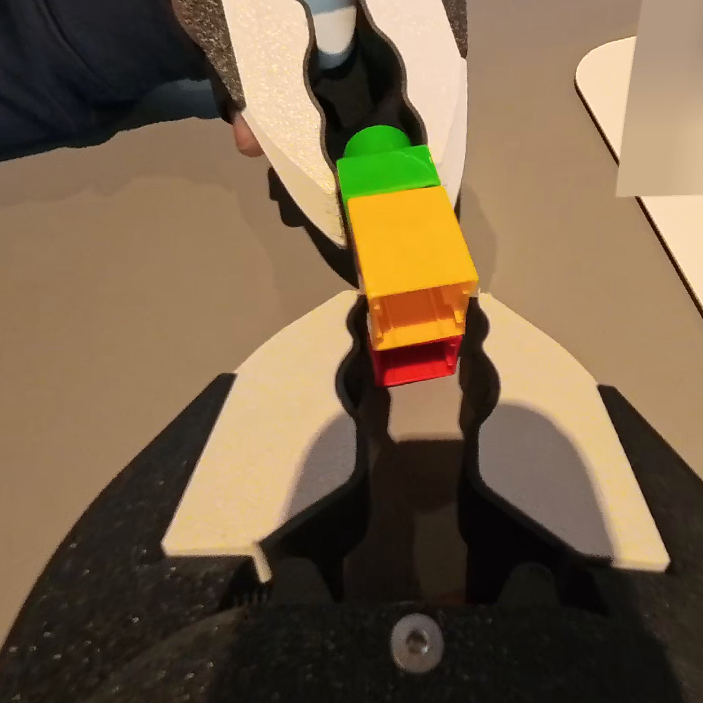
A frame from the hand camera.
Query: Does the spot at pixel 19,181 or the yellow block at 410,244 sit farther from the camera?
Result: The spot at pixel 19,181.
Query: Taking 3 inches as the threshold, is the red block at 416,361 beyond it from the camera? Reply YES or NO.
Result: YES.
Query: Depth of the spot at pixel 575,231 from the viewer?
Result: 7.4 inches.
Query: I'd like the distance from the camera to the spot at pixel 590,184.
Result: 7.7 inches.
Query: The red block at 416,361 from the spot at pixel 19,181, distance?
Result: 11.1 inches.
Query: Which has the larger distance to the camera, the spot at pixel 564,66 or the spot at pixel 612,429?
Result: The spot at pixel 564,66.
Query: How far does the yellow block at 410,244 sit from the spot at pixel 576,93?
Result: 7.0 inches.
